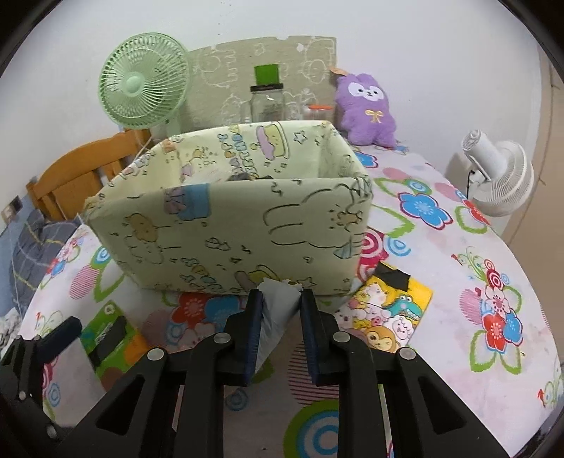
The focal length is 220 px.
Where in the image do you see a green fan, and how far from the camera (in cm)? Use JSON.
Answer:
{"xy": [143, 89], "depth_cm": 26.6}

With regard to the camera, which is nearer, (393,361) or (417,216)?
(393,361)

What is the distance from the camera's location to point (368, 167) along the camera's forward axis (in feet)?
1.099

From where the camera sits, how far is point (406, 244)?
0.640 ft

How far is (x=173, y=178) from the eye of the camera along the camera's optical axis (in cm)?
22.9

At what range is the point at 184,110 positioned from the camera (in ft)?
1.617

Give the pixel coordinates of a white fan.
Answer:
[501,175]

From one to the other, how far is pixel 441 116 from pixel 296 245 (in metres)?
0.737

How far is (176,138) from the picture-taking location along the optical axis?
0.705 feet

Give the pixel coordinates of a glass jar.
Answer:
(267, 100)

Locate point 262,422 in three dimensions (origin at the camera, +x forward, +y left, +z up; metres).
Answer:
(0.096, 0.011, -0.108)

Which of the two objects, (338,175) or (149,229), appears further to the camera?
(338,175)

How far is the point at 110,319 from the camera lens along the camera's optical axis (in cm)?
12.4

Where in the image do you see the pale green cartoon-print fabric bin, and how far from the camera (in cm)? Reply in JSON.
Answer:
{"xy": [233, 232], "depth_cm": 11.6}

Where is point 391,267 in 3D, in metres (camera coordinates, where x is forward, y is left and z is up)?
(0.147, -0.083, -0.020)

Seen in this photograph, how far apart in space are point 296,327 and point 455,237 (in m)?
0.214

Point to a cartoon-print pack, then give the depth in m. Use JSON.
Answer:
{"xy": [384, 314], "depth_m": 0.120}

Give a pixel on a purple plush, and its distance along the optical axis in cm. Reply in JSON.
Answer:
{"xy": [367, 109], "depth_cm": 38.9}

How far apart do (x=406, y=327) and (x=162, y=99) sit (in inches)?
18.94

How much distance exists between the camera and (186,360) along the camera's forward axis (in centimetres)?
6.7

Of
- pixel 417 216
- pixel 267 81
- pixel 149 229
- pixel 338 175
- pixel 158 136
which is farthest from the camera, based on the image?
pixel 158 136

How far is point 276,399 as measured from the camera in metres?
0.108

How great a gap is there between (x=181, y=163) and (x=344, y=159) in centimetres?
19.5
